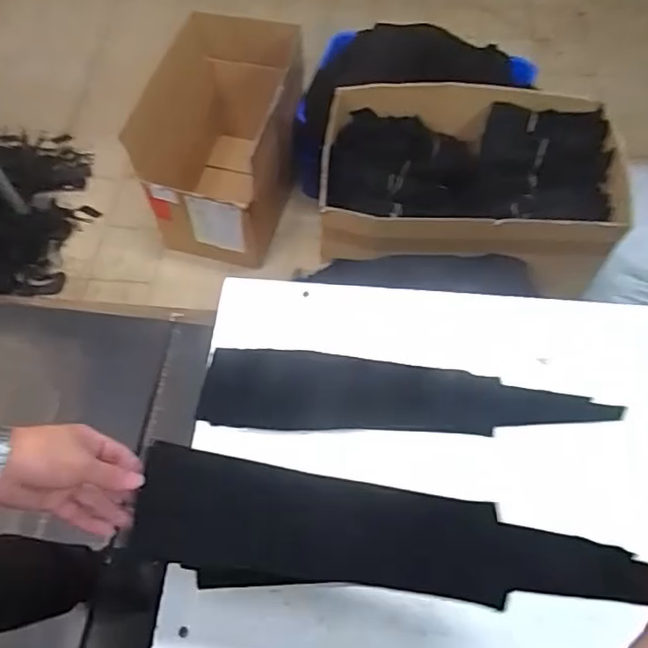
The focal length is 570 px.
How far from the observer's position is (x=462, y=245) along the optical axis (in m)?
1.148

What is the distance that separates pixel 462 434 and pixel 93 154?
176.2 cm

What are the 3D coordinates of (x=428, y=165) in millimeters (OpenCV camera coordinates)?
(237, -360, 1295)

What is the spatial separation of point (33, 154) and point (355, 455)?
1926 millimetres

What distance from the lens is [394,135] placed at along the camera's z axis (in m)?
1.309

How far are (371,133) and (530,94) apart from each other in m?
0.342

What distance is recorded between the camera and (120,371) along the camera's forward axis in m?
1.425

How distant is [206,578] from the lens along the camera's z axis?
0.605m

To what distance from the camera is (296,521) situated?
529mm

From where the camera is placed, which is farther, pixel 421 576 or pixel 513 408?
pixel 513 408

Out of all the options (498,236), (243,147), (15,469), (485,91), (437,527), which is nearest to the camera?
(15,469)

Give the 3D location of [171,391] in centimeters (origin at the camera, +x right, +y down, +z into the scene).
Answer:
(-38.5, 17.1, 141.2)

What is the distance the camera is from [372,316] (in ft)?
2.467

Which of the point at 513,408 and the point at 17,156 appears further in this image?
the point at 17,156

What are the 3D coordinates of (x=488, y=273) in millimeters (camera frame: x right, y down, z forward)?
(335, -105, 1176)

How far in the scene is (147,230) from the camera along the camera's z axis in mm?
1749

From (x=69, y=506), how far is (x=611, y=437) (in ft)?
1.945

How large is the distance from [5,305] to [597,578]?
1536 millimetres

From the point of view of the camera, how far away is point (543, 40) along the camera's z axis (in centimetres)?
197.8

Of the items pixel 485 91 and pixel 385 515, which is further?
pixel 485 91

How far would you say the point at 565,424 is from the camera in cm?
68.2

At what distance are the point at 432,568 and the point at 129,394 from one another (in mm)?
1081

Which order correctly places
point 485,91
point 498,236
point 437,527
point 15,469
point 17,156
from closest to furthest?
point 15,469 < point 437,527 < point 498,236 < point 485,91 < point 17,156
